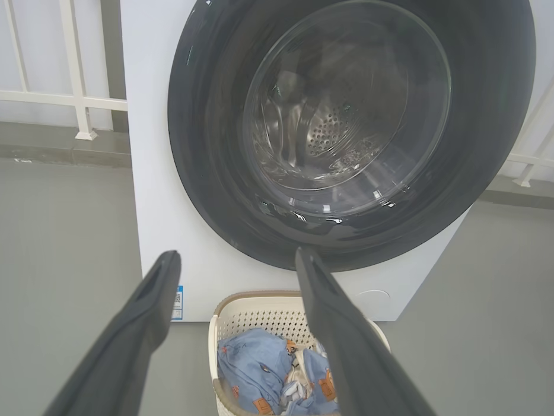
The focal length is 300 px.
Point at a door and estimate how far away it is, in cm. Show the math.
Pixel: (199, 147)
Endpoints: (169, 134), (517, 134)
Span in the image = 517 - 169 = 348 px
Real span ≈ 46.9 cm
Distance = focal length · real span / span in the image = 300 · 46.9 / 348 = 40.4 cm
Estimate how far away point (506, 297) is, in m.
0.850
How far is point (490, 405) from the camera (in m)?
0.560
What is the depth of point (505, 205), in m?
1.417
